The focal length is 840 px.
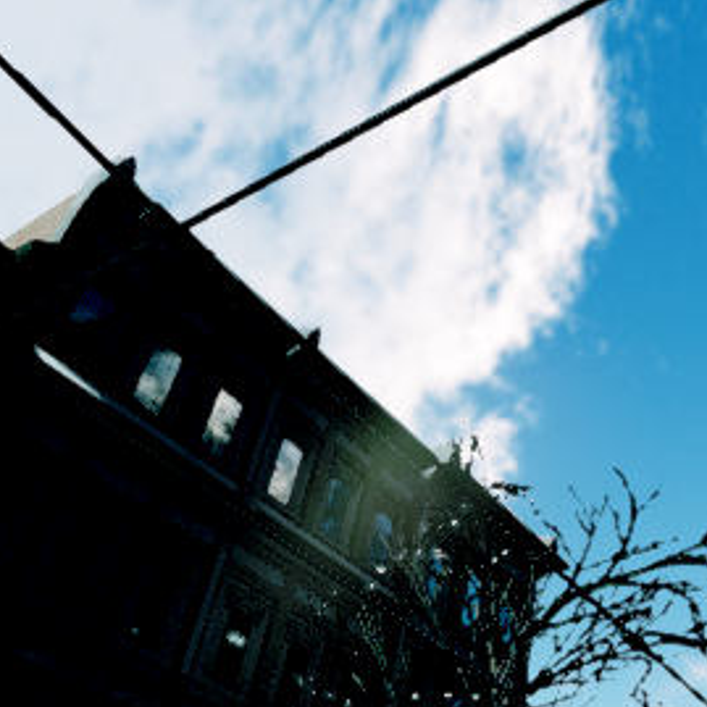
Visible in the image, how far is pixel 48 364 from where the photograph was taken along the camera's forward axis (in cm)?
1381

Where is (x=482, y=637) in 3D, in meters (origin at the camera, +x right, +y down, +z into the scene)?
(3.29, 7.20, 20.62)

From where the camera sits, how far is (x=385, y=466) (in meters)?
19.9

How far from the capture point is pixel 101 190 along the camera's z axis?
1563 cm

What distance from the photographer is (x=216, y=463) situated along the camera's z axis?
53.2 ft

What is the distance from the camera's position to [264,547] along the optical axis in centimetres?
1634

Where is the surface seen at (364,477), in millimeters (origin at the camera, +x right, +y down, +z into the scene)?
(310, 2912, 19404)

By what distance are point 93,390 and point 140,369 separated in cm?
139

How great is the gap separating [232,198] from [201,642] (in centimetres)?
1334

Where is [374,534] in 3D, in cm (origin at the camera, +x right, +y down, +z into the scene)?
(55, 423, 1921)

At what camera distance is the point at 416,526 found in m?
19.7

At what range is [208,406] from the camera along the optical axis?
54.3 feet

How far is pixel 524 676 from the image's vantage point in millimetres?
21335

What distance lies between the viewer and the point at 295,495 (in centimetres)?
1762
